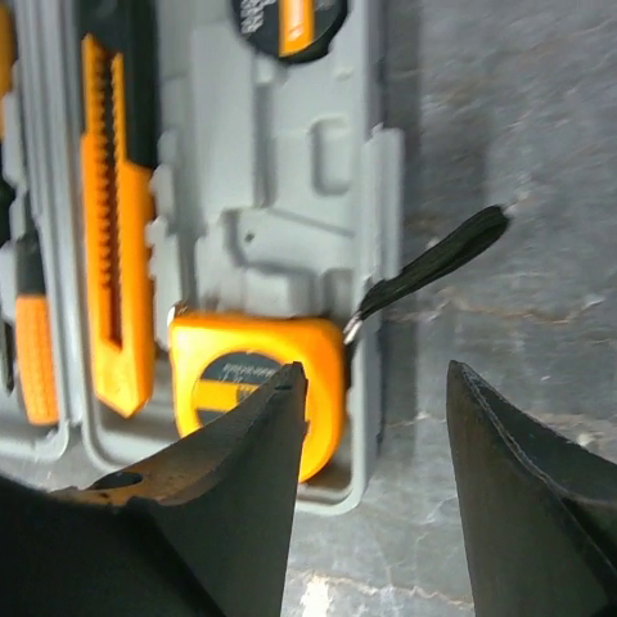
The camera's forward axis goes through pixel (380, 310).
Suppose the fingertips of the gripper sit at the origin. Along the camera axes, x right, y down, z forward, where is the tape measure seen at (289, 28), in mm?
(-28, -107, 26)
